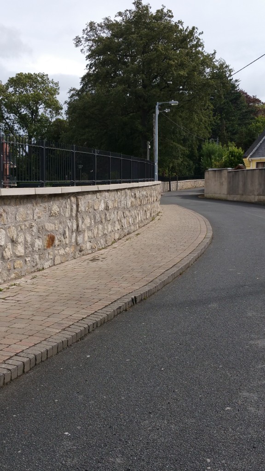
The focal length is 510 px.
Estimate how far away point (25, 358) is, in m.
4.359
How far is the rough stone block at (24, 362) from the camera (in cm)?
427.7
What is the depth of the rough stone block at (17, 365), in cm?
419.1
